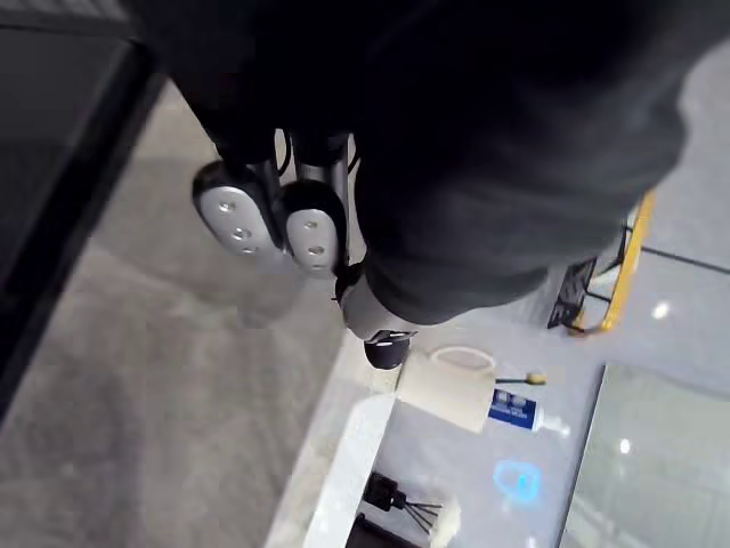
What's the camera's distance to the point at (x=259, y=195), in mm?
101 mm.

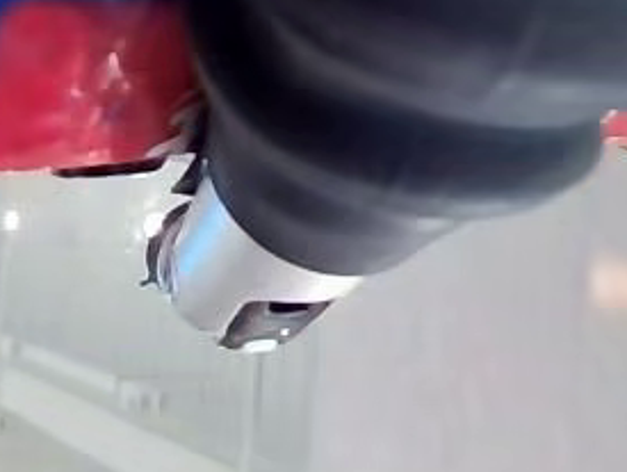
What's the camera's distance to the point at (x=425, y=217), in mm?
67 mm.

